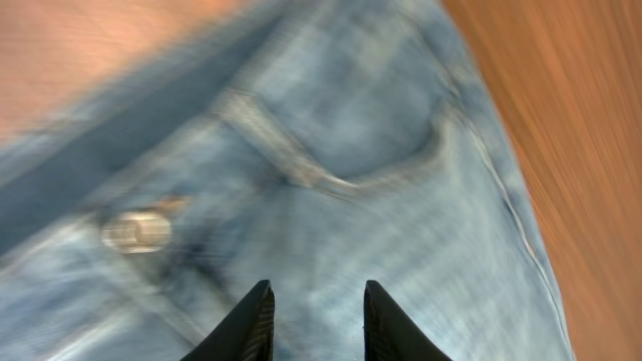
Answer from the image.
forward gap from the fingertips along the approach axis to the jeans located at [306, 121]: 9.6 centimeters
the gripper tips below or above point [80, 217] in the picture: below
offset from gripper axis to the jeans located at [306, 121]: left 0.7 centimeters; up 2.5 centimeters
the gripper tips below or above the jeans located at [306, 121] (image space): below
